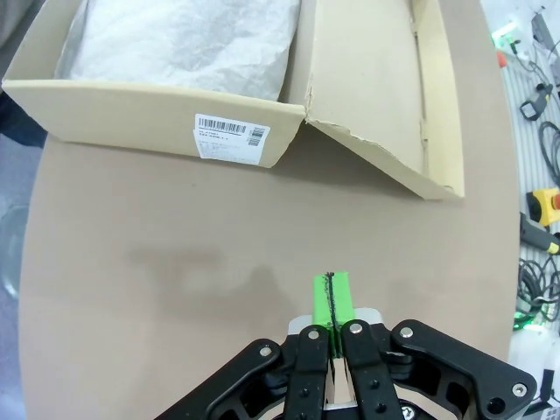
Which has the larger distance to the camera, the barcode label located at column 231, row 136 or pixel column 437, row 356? The barcode label located at column 231, row 136.
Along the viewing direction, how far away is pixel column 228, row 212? 28 cm.
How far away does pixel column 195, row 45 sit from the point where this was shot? 21 cm.
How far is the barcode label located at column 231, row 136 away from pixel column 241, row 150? 3 cm.
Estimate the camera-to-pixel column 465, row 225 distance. 34 cm.
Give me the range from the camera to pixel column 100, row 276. 25 cm.
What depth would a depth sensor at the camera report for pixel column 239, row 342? 27 cm.
